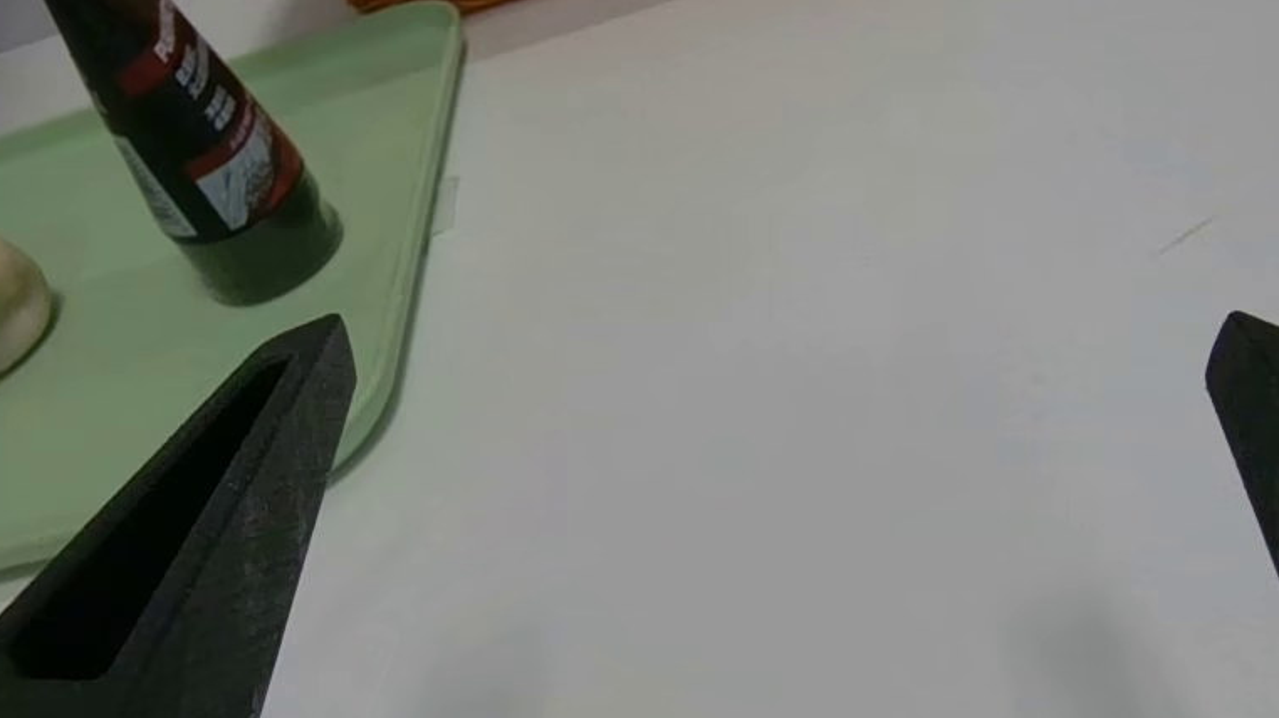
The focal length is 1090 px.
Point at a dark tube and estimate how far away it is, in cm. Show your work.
Location: (245, 218)
Opposite edges: (99, 111), (197, 35)
Apparent size = sqrt((197 - 99)^2 + (111 - 35)^2) = 124 px
Actual size ≈ 3.4 cm
Distance = focal length * actual size / apparent size = 1090 * 3.4 / 124 = 29.9 cm
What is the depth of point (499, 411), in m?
0.273
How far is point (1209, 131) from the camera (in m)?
0.269
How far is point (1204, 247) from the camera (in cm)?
24.3
